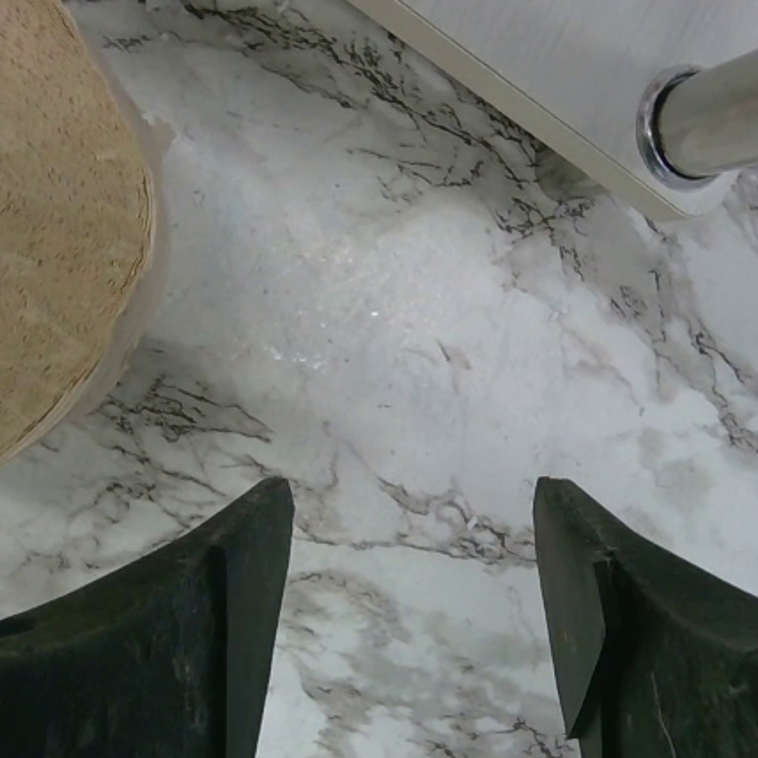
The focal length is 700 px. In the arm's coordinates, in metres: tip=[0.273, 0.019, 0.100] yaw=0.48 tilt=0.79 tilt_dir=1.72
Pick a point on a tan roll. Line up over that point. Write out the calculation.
Tan roll: at (18, 199)
Where the gripper would land: (337, 425)
Gap right in the picture ≈ -0.066 m
Gap up in the picture ≈ 0.056 m
Picture right, in the arm's axes = (cos(yaw), sin(yaw)) = (cos(0.48), sin(0.48)) = (0.887, 0.462)
Picture up, in the arm's axes = (-sin(yaw), cos(yaw)) = (-0.462, 0.887)
Move = gap right × picture right + gap up × picture up = -0.066 × (0.887, 0.462) + 0.056 × (-0.462, 0.887) = (-0.084, 0.019) m
Goal = tip + move = (0.273, 0.019) + (-0.084, 0.019) = (0.189, 0.038) m
Length of the move = √((-0.084)² + 0.019²) = 0.086 m
Lined up before the move (within 0.02 m)? 0.086 ≥ 0.02, so no
